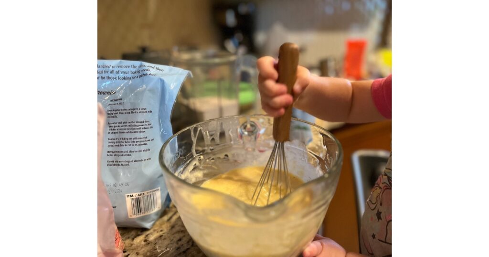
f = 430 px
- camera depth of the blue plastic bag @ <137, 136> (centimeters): 55.0
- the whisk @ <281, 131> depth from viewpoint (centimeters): 48.5
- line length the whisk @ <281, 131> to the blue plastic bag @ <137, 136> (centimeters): 19.0
